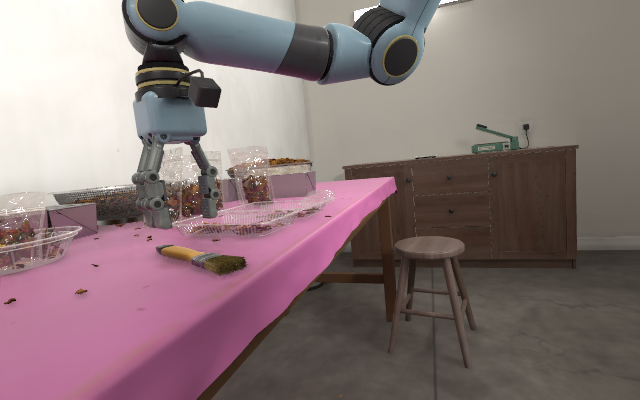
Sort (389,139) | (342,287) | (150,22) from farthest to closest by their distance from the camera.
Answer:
1. (389,139)
2. (342,287)
3. (150,22)

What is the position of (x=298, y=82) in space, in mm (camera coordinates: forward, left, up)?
(2938, 188, 1028)

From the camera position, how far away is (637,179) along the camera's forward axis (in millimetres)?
2381

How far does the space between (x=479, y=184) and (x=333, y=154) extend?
1.261 m

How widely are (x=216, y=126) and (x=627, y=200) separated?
2.857 metres

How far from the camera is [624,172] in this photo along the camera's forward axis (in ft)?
7.869

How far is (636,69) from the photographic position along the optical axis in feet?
7.546

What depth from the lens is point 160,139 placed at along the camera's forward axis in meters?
0.374

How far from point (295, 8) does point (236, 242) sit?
3018 millimetres

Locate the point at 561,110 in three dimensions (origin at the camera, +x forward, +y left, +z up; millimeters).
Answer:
(2463, -1771, 656)

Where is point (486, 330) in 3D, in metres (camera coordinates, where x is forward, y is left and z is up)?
(1.559, -0.773, -0.606)

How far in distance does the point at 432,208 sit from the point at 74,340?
235.9cm

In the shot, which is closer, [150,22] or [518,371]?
[150,22]

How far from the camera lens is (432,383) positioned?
123.8cm

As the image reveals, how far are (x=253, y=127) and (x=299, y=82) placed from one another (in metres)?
1.037

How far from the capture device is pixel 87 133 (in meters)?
1.090

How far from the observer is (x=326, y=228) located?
572 millimetres

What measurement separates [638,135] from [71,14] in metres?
3.276

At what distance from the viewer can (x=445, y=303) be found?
1874 mm

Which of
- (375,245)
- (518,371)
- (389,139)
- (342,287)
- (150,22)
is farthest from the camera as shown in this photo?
(389,139)

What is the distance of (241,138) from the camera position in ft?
6.521

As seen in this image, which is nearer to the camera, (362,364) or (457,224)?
(362,364)

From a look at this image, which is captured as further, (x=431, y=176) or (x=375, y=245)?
(x=375, y=245)
